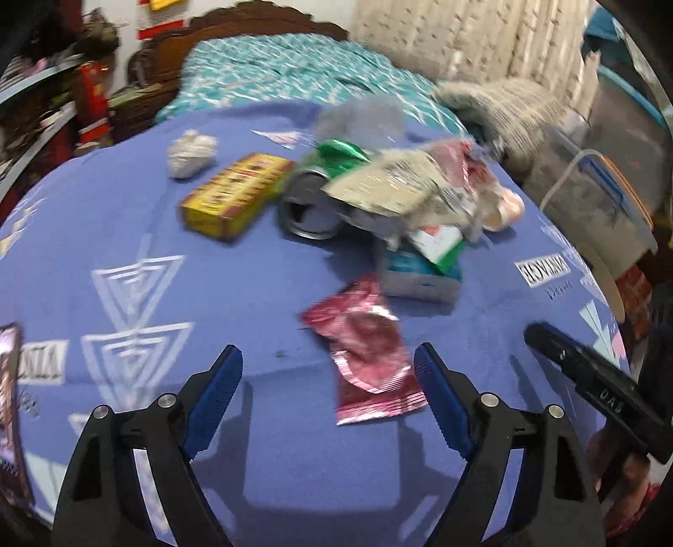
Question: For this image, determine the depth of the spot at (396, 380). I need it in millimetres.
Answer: 139 mm

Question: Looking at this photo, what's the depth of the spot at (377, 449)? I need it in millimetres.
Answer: 124 mm

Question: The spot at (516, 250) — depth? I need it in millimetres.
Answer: 271 mm

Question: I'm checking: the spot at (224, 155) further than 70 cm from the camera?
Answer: nope

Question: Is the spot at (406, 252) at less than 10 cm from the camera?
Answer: nope

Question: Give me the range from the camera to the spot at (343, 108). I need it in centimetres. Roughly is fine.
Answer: 21 cm

